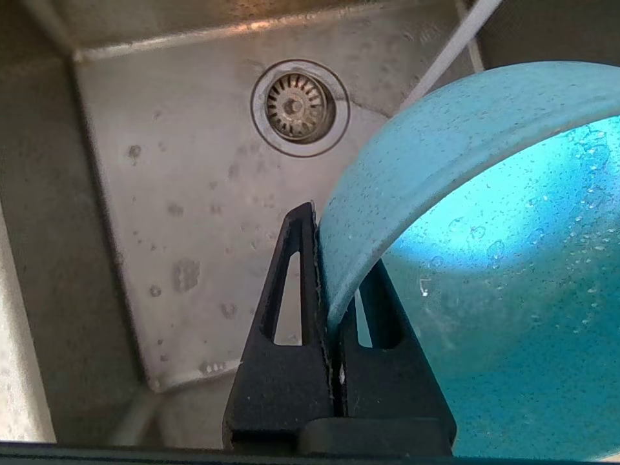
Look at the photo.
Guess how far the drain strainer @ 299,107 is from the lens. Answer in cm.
50.0 centimeters
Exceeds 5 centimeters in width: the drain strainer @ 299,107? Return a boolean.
True
